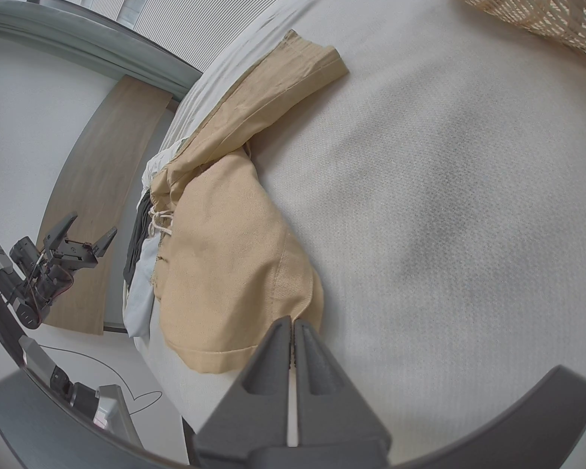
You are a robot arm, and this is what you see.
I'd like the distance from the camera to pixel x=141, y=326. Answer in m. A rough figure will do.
0.35 meters
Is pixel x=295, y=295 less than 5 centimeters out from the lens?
no
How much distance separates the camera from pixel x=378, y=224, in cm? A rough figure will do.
10 centimeters
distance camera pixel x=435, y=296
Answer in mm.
75 millimeters
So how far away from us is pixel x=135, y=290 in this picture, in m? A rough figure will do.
0.41 meters
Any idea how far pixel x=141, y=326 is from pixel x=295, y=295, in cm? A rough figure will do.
46 centimeters
